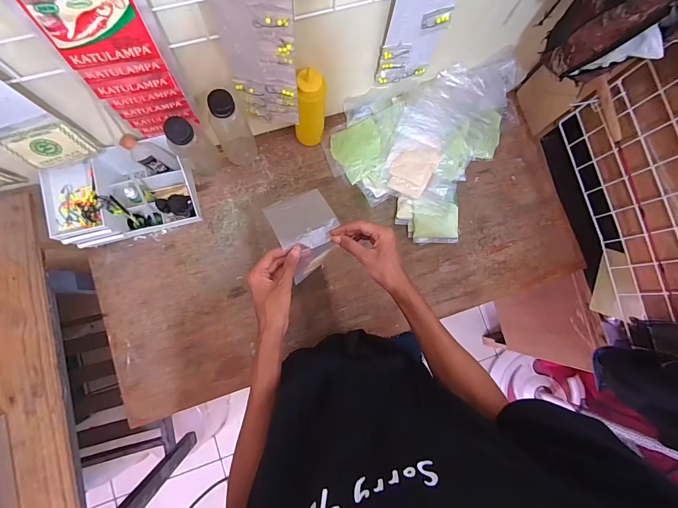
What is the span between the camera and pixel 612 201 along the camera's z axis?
2.405 ft

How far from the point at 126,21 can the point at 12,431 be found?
0.639 metres

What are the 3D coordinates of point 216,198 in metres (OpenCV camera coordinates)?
(-0.256, -0.115, 0.717)

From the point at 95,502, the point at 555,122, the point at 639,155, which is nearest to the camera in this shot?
the point at 639,155

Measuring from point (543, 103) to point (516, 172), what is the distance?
0.219 meters

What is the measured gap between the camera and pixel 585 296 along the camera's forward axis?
868 mm

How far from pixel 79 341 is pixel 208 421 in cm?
61.1

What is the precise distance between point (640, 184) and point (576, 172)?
15.5 centimetres

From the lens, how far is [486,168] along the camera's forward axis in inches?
30.39

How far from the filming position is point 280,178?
739 mm

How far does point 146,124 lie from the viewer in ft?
1.842

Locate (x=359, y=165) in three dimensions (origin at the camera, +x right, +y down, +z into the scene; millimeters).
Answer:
(43, -190, 742)

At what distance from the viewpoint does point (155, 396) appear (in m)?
0.662

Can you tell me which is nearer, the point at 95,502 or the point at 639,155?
the point at 639,155

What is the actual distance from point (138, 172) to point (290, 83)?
0.339 metres

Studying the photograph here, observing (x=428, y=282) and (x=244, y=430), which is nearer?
(x=244, y=430)

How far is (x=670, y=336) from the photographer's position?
658mm

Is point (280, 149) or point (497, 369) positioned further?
point (497, 369)

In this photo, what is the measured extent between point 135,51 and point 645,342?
101.8cm

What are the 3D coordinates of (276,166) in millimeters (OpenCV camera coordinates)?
(-136, -189, 741)

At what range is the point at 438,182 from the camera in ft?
2.413

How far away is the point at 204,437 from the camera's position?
1.157 meters

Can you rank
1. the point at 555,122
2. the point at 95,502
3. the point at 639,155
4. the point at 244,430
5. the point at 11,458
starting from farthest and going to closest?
the point at 95,502 → the point at 555,122 → the point at 639,155 → the point at 11,458 → the point at 244,430
